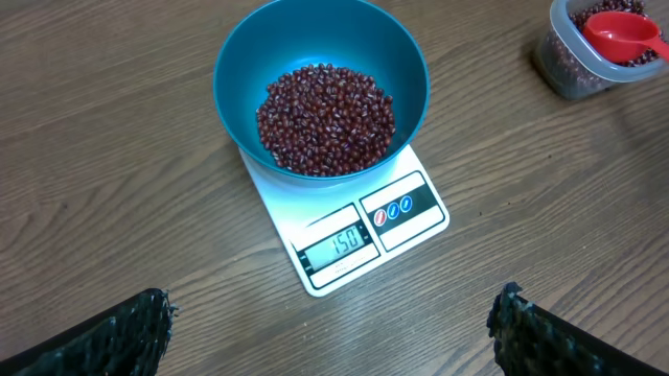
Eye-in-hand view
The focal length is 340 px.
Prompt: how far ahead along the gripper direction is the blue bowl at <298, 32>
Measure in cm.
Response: Looking down the gripper's axis, the fingertips are behind the blue bowl at <298, 32> by 27.6 centimeters.

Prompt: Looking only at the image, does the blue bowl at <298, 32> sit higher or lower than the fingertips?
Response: In the image, the blue bowl at <298, 32> appears higher than the fingertips.

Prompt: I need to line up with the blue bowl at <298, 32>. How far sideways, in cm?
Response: The arm's lateral step to align the jaws with the blue bowl at <298, 32> is 3.5 centimeters to the left.

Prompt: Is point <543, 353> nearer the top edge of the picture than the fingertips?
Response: No.

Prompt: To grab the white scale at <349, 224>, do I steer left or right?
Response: In the photo, the white scale at <349, 224> is found to the right of the gripper.

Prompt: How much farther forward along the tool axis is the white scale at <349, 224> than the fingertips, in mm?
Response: Counting only the direction the gripper points, the white scale at <349, 224> is ahead of the jaw tips by 201 millimeters.

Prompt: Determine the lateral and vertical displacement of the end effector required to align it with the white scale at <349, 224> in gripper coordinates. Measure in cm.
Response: In gripper coordinates, pointing the fingers straight at the white scale at <349, 224> calls for a shift of 1.3 centimeters to the right and 9.8 centimeters down.

